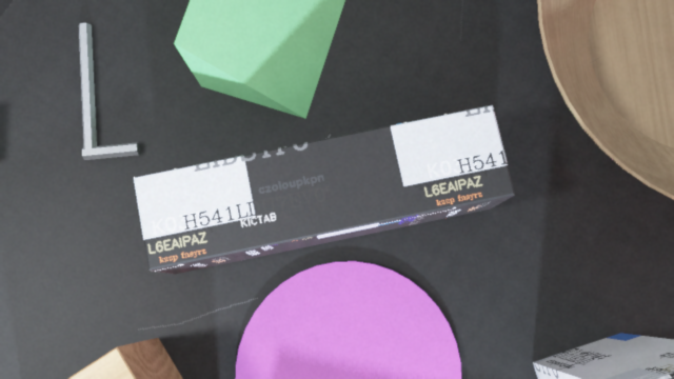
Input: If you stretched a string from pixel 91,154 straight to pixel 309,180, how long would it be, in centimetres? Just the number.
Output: 11.0
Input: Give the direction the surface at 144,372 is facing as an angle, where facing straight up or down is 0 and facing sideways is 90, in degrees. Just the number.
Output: 90
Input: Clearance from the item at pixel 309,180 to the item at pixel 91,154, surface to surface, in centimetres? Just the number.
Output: 2.1
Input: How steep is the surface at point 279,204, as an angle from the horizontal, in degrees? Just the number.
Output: 0
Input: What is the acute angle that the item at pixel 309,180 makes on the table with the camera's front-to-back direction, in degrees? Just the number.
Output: 78
